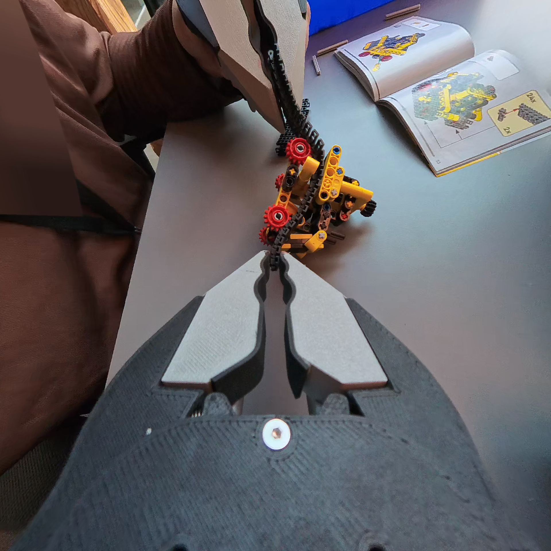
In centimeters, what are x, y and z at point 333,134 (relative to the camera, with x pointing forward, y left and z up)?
(24.6, -6.2, 15.0)

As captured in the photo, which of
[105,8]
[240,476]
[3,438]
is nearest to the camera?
[240,476]

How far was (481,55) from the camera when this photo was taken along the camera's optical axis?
21.4cm

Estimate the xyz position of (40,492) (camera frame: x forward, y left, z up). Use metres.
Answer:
(0.220, 0.224, -0.206)

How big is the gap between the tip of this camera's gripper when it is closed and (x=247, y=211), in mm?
100

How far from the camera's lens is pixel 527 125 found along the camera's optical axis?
18.7 centimetres

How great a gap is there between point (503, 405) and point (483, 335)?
3.8 centimetres

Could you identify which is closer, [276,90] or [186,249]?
[276,90]

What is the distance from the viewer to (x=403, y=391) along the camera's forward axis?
0.062 meters

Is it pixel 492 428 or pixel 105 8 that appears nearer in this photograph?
pixel 492 428

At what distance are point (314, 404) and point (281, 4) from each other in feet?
0.844

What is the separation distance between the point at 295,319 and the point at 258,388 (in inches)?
4.13

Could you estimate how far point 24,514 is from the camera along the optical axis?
21.5cm

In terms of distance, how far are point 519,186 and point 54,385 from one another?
1.380 feet

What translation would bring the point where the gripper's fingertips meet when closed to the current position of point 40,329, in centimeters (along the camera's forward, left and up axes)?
(5.3, 20.9, -6.2)

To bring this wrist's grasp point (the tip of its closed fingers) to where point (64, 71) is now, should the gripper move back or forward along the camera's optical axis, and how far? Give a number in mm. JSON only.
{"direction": "forward", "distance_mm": 114}

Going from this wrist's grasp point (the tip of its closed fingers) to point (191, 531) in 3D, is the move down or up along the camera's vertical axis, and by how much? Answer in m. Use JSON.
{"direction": "down", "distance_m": 0.056}

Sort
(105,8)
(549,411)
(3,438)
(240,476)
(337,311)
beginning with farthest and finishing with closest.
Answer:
(105,8) > (3,438) > (549,411) > (337,311) > (240,476)

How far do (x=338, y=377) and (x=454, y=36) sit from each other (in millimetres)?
356

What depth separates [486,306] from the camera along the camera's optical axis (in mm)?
149

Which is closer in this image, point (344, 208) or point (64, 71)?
point (344, 208)

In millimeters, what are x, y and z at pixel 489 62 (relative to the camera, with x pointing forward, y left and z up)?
(204, -189, 188)

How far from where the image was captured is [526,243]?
0.517 feet

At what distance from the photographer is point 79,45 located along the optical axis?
0.926ft

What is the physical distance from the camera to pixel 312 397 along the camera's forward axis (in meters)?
0.073

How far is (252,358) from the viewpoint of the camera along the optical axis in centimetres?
7.1

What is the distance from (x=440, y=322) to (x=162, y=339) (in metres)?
0.165
